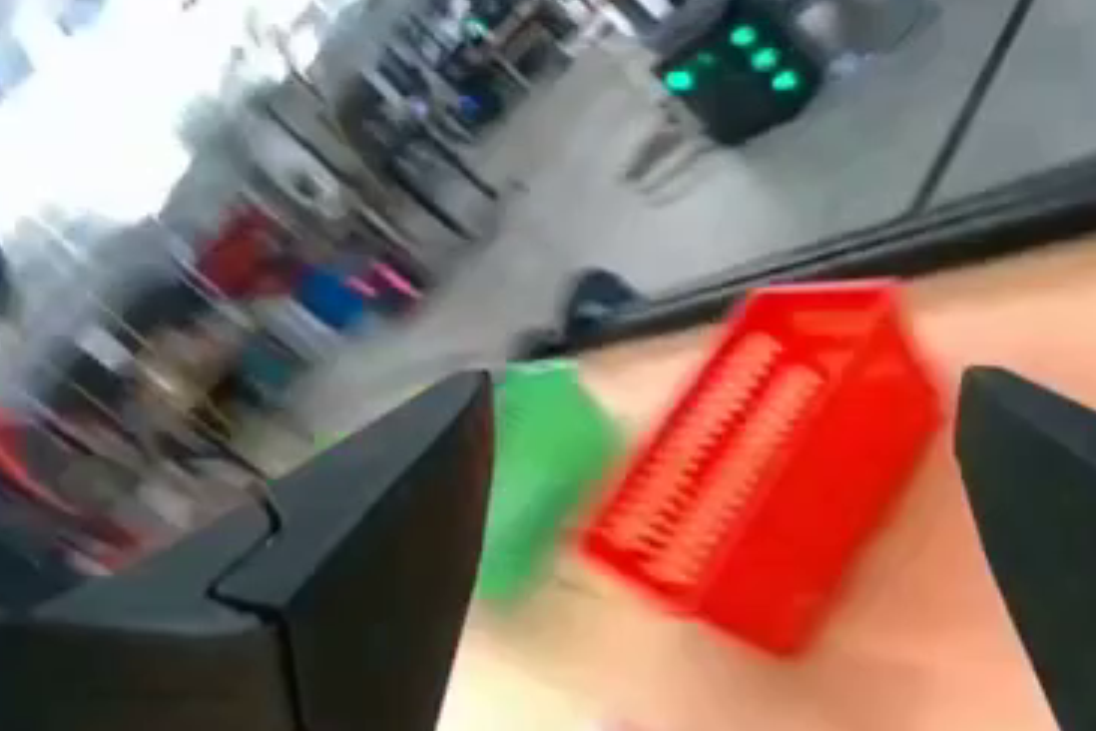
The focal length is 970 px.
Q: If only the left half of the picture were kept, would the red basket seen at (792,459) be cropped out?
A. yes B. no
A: A
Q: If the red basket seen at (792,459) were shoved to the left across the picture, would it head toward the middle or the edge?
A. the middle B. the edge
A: A
